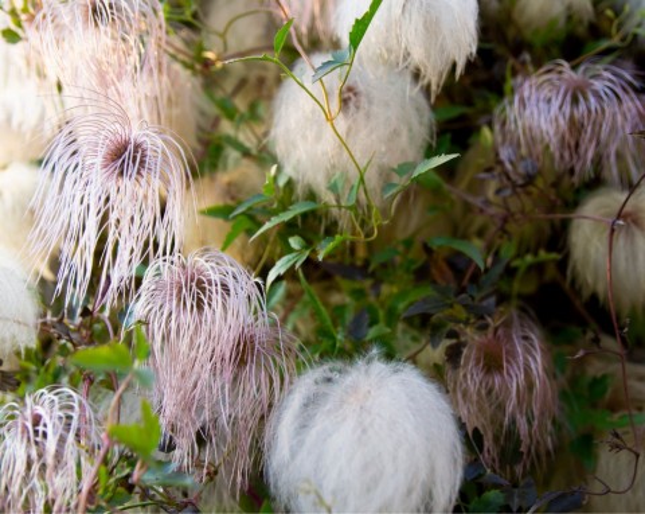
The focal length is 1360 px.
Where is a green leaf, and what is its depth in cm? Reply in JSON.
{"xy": [317, 306], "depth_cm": 42.6}
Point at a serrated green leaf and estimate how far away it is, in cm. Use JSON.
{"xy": [288, 215], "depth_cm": 39.7}
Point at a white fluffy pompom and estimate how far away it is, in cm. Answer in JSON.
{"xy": [360, 121], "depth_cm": 41.9}
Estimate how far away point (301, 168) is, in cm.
42.8
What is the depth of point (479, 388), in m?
0.428
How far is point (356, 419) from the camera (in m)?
0.374
